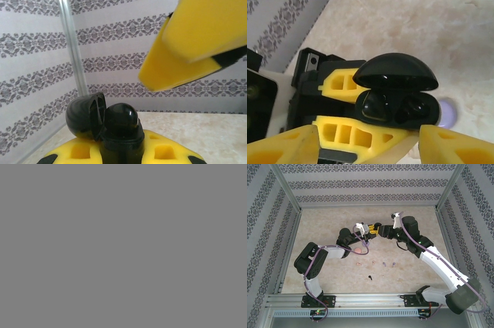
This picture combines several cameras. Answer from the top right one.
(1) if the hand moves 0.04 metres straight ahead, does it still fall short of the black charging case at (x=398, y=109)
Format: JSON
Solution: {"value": false}
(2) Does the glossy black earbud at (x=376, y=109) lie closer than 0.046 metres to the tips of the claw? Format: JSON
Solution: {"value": true}
